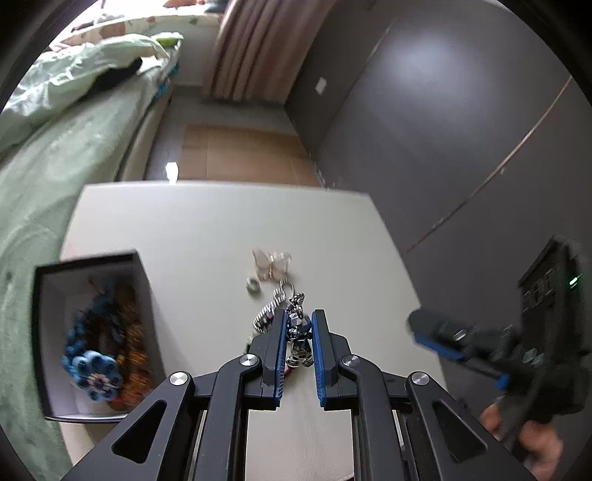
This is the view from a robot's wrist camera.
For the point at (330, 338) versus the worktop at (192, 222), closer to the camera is the point at (330, 338).
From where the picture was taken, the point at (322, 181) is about 1083 mm away.
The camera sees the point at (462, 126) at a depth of 433 mm.
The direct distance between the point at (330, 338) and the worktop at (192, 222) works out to 196 mm.
